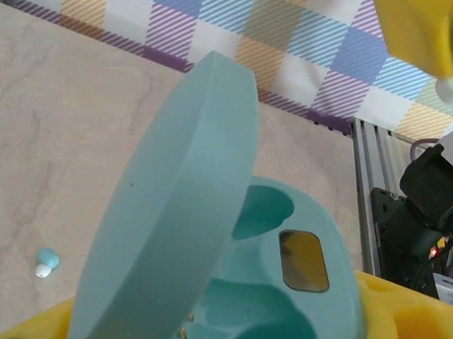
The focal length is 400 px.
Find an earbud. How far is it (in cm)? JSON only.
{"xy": [46, 261], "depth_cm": 35.5}
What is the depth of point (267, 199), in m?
0.096
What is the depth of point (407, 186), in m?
0.476
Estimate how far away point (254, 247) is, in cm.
7.7
